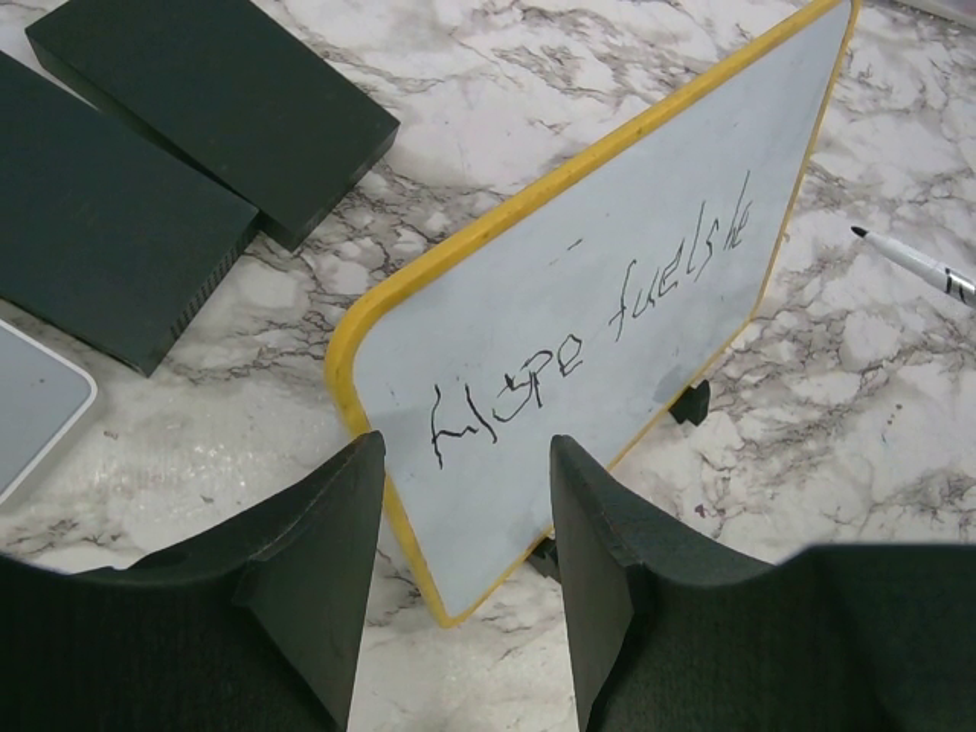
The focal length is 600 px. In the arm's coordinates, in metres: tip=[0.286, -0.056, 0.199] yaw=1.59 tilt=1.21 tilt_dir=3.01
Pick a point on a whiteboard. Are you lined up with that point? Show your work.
Whiteboard: at (568, 316)
Spot straight below the gripper: (416, 476)
Error right in the picture ≈ 0.051 m
Error up in the picture ≈ 0.058 m
Picture right, in the arm's axes = (cos(yaw), sin(yaw)) = (cos(1.59), sin(1.59)) = (-0.019, 1.000)
Picture up, in the arm's axes = (-sin(yaw), cos(yaw)) = (-1.000, -0.019)
Move = error right × picture right + error up × picture up = 0.051 × (-0.019, 1.000) + 0.058 × (-1.000, -0.019) = (-0.059, 0.050) m
Goal = tip + move = (0.286, -0.056) + (-0.059, 0.050) = (0.227, -0.006) m
Length of the move = √((-0.059)² + 0.050²) = 0.077 m
Lined up (within 0.02 m)? 0.077 ≥ 0.02, so no
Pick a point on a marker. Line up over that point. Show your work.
Marker: at (940, 275)
Spot straight below the gripper: (416, 476)
Error right in the picture ≈ 0.211 m
Error up in the picture ≈ 0.087 m
Picture right, in the arm's axes = (cos(yaw), sin(yaw)) = (cos(1.59), sin(1.59)) = (-0.019, 1.000)
Picture up, in the arm's axes = (-sin(yaw), cos(yaw)) = (-1.000, -0.019)
Move = error right × picture right + error up × picture up = 0.211 × (-0.019, 1.000) + 0.087 × (-1.000, -0.019) = (-0.091, 0.209) m
Goal = tip + move = (0.286, -0.056) + (-0.091, 0.209) = (0.195, 0.153) m
Length of the move = √((-0.091)² + 0.209²) = 0.228 m
Already lined up (within 0.02 m)? 0.228 ≥ 0.02, so no
